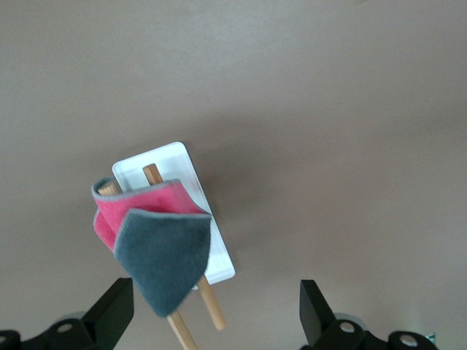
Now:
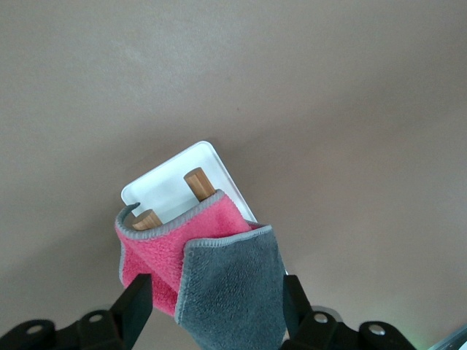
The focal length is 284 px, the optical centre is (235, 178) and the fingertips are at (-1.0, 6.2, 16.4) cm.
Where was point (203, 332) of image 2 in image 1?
[129, 268]
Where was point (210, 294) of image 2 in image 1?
[137, 245]
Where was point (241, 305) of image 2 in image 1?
[158, 260]
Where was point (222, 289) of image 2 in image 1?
[147, 245]
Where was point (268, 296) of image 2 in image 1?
[185, 261]
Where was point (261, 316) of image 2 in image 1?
[174, 272]
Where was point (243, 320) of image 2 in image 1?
[158, 269]
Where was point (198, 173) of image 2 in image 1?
[151, 167]
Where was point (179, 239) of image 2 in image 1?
[125, 206]
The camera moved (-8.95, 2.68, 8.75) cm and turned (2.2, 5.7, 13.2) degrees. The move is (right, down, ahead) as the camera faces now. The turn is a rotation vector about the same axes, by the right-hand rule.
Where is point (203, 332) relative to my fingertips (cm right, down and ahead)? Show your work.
Same point in image 1: (129, 268)
Lens distortion: small
With the camera's turn undone = (129, 268) rotated by (-2.2, -5.7, -13.2) degrees = (120, 310)
Disparity in x = 120 - 203 = -83 px
Pixels from centre = 120 - 235 = -115 px
Depth = (focal length * move right - pixels from centre * move ahead) / disparity = (284 * (-8.95) - (-115) * 8.75) / (-83) = (-2541.8 - (-1006.25)) / (-83) = -1535.55 / (-83) = 18.5 cm
Right of the camera = (x - centre x) * depth / focal length = (203 - 235) * 18.5 / 284 = -2.1 cm
Down from the camera = (y - centre y) * depth / focal length = (332 - 178) * 18.5 / 284 = 10.0 cm
From the fingertips = (right, down, depth) - fingertips = (-2.1, 10.0, 18.5) - (-1.0, 6.2, 16.4) = (-1.1, 3.8, 2.1) cm
Is that point where the fingertips would close? no
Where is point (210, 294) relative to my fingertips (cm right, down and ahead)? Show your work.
Same point in image 1: (137, 245)
Lens distortion: small
With the camera's turn undone = (137, 245) rotated by (-2.2, -5.7, -13.2) degrees = (123, 284)
Disparity in x = 123 - 210 = -87 px
Pixels from centre = 123 - 235 = -112 px
Depth = (focal length * move right - pixels from centre * move ahead) / disparity = (284 * (-8.95) - (-112) * 8.75) / (-87) = (-2541.8 - (-980)) / (-87) = -1561.8 / (-87) = 18.0 cm
Right of the camera = (x - centre x) * depth / focal length = (210 - 235) * 18.0 / 284 = -1.6 cm
Down from the camera = (y - centre y) * depth / focal length = (294 - 178) * 18.0 / 284 = 7.4 cm
From the fingertips = (right, down, depth) - fingertips = (-1.6, 7.4, 18.0) - (-1.0, 6.2, 16.4) = (-0.6, 1.2, 1.6) cm
Is that point where the fingertips would close? maybe
